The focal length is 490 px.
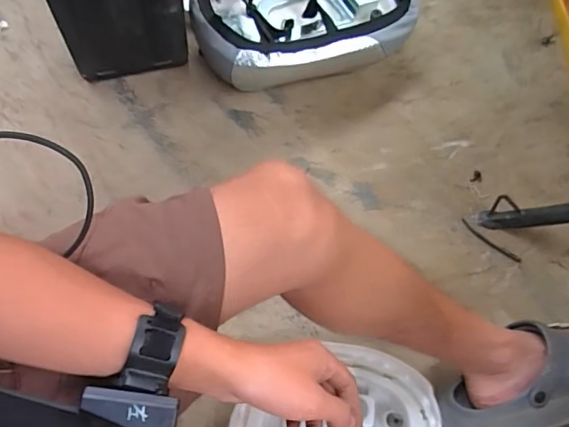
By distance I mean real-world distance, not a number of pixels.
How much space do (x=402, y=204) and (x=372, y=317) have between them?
307 mm

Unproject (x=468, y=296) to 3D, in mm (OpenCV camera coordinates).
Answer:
(266, 121, 734)

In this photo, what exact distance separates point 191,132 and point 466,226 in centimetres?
45.9

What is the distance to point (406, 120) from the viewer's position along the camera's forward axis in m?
0.848

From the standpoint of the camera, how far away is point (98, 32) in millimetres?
715

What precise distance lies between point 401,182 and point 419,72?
0.221 metres

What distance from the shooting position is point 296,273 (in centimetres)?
45.3

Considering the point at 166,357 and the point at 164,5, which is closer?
the point at 166,357

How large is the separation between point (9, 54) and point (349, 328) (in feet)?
2.442

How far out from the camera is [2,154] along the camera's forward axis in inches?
30.26

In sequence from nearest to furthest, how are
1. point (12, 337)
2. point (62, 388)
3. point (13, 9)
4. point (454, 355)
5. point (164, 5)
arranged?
point (12, 337) < point (62, 388) < point (454, 355) < point (164, 5) < point (13, 9)

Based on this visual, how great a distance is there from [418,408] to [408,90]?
518 mm

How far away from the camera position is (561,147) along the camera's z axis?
83.9cm

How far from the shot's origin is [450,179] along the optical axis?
805 mm

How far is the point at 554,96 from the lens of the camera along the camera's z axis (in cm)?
87.9

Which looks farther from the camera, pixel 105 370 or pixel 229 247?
pixel 229 247

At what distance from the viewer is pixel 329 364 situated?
0.406 metres

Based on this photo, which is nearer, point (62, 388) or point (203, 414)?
point (62, 388)

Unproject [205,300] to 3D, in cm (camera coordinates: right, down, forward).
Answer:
(-6.8, 7.5, 41.7)

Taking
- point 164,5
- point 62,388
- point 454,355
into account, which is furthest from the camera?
point 164,5

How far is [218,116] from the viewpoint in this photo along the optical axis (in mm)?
832

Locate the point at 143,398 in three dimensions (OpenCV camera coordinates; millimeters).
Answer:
(-100, 132, 343)

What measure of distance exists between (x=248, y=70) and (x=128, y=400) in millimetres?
542
